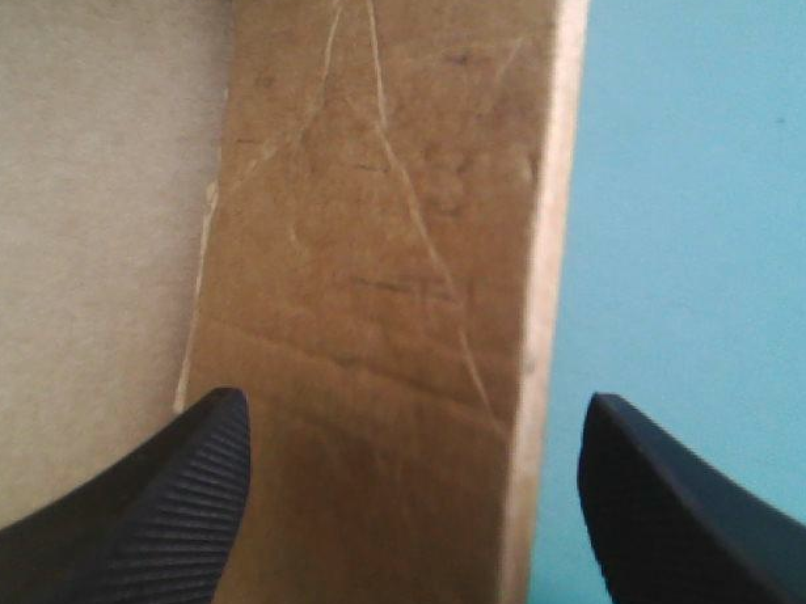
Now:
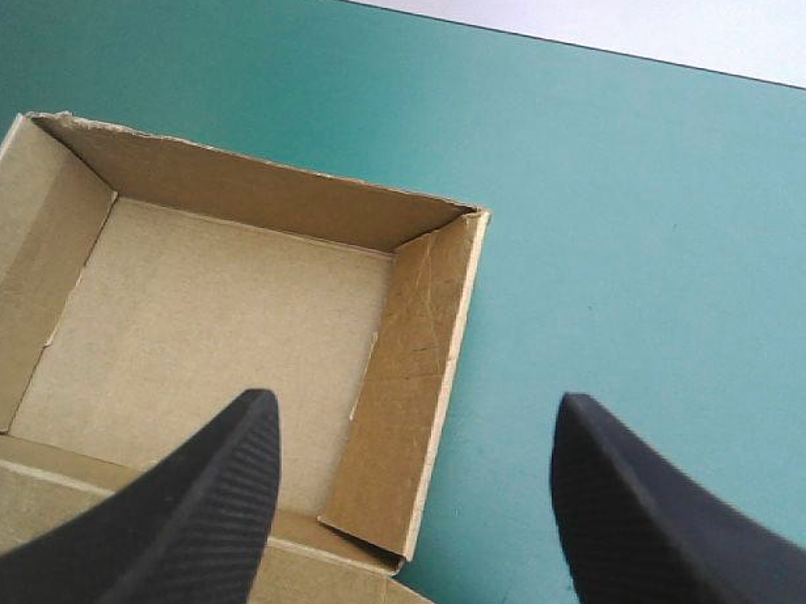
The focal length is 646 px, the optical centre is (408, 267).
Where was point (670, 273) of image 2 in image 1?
out of view
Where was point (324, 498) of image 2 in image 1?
[149, 424]
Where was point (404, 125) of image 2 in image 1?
out of view
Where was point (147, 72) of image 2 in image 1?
out of view
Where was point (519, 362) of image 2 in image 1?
[598, 209]
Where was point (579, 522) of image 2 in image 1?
on the gripper
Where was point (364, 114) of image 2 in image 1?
out of view
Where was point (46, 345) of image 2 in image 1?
out of view
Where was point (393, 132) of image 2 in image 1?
out of view
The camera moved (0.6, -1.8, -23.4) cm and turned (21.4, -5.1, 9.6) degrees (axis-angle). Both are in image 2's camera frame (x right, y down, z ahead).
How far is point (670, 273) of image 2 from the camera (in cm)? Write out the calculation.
Match in image 1: out of view, so can't triangulate
Depth by eye ≈ 44.0 cm
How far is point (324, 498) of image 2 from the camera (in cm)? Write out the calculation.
Match in image 1: (149, 424)
Lens distortion: small
Corrected for the turn = (149, 424) rotated by (-21.4, 5.1, -9.6) degrees = (227, 755)
Parallax in y = 755 - 498 = 257 px
Pixels from centre = 755 - 267 = 488 px
Depth = (focal length · move down - pixels from centre · move ahead) / parallax = (646 · (-1.8) - 488 · (-23.4)) / 257 = (-1162.8 - (-11419.2)) / 257 = 10256.4 / 257 = 39.9 cm
